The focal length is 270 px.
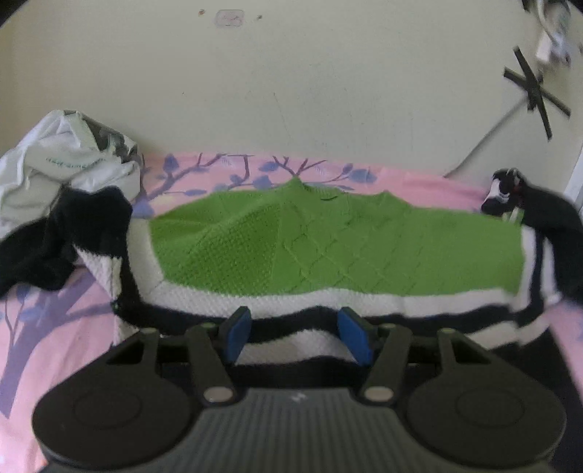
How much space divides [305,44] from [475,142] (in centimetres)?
31.0

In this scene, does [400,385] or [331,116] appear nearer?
[400,385]

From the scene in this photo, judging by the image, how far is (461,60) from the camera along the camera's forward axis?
0.27m

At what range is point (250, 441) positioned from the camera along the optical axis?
0.144 ft

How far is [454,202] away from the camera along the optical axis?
37.9 cm

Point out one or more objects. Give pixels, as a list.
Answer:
- sweater (328, 247)
- pink sheet (47, 327)

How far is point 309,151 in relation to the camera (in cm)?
37.7

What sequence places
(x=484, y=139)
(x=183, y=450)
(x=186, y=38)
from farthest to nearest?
(x=484, y=139)
(x=186, y=38)
(x=183, y=450)

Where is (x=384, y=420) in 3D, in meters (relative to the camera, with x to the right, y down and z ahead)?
(0.019, 0.037, 0.049)

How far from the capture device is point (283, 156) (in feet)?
1.25

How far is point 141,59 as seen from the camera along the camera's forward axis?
10.19 inches

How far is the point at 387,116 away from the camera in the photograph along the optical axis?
1.120ft

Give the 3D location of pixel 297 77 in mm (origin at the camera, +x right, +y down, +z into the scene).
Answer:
(-1, -227, 305)

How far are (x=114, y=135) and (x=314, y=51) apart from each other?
0.966 feet

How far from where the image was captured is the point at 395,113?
0.34 metres

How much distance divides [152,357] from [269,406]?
0.04m

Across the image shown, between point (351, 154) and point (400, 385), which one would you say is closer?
point (400, 385)

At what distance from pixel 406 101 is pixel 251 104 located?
0.711ft
